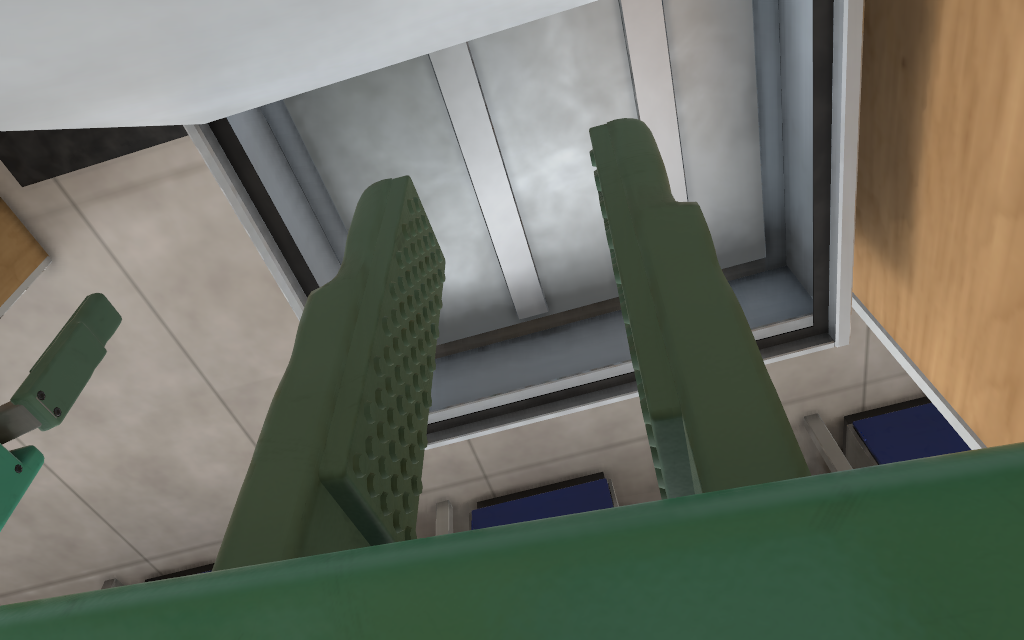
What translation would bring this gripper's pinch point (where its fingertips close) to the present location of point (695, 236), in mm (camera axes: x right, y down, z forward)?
(25, 21, -53)

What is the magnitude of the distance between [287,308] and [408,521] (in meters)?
1.711

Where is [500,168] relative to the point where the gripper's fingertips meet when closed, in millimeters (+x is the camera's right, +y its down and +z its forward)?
(-11, -110, 486)

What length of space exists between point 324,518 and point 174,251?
171.1 cm

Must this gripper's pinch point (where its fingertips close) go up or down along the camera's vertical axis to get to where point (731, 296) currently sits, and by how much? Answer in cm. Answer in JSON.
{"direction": "down", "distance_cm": 2.9}

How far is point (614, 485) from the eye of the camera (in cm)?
222.2

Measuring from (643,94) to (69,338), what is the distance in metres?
0.477

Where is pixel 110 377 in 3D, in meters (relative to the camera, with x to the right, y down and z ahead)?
(-1.077, 0.154, 1.796)

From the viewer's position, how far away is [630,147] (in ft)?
0.368

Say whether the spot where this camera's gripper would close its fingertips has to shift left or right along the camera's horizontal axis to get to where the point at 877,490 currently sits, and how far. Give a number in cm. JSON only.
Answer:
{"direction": "right", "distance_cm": 2.5}

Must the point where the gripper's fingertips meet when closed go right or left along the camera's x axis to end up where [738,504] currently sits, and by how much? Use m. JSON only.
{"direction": "right", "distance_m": 0.016}

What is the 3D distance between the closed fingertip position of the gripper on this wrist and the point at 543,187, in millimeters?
519

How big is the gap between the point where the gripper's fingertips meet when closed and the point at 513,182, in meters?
0.513

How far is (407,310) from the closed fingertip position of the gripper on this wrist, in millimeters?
49

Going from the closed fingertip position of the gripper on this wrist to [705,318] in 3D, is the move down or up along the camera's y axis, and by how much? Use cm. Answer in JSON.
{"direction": "down", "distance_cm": 3.2}

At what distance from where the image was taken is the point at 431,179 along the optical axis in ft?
2.093

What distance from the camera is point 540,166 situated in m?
0.638

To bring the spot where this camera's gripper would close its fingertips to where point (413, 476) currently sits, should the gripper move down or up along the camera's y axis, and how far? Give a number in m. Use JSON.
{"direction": "down", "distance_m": 0.055}

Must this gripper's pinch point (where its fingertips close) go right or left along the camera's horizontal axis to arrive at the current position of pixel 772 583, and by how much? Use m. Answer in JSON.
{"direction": "right", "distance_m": 0.017}

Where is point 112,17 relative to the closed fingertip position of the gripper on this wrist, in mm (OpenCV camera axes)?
(-106, -48, 36)
